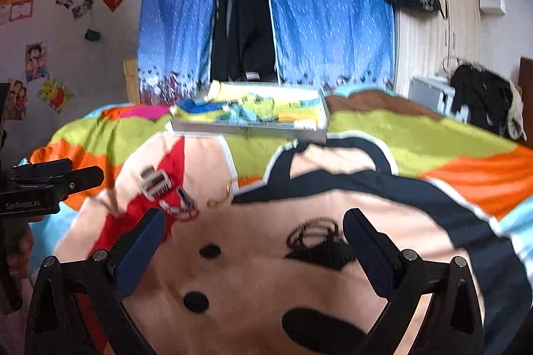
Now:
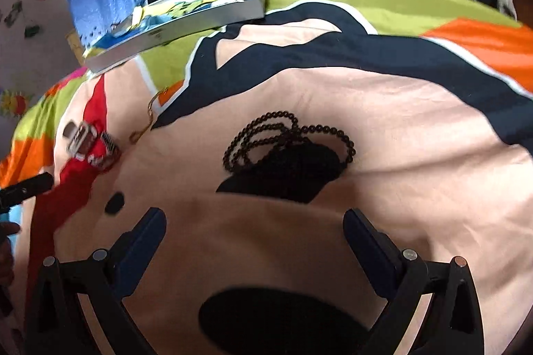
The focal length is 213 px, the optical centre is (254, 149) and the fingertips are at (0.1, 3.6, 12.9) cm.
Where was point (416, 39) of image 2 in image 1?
[420, 181]
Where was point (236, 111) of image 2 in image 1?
[299, 210]
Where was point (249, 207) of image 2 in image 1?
[302, 269]
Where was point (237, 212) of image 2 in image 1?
[295, 270]
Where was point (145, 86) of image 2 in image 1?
[226, 166]
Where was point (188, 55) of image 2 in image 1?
[268, 158]
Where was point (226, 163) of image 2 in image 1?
[288, 242]
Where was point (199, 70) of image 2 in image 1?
[276, 174]
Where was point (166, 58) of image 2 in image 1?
[248, 150]
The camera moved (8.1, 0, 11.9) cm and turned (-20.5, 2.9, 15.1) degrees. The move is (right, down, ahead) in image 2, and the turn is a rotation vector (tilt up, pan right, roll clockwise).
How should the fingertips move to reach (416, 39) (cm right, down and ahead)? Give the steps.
In image 1: (420, 181)
Lens distortion: too large to triangulate
Depth by eye ≈ 16.2 cm
Right of the camera ≈ 18.2 cm
Down from the camera ≈ -12.4 cm
Offset = (right, down, depth) - fingertips = (18.2, -12.4, 16.2) - (0.1, 3.6, 12.9) = (18.1, -16.0, 3.3) cm
Between the fingers? no
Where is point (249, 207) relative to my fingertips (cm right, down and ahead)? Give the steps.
In image 1: (302, 269)
Lens distortion: too large to triangulate
Depth by eye ≈ 14.1 cm
Right of the camera ≈ -0.4 cm
Down from the camera ≈ 4.0 cm
Offset = (right, down, depth) - fingertips = (-0.4, 4.0, 14.1) - (0.1, 3.6, 12.9) = (-0.5, 0.4, 1.2) cm
Between the fingers? maybe
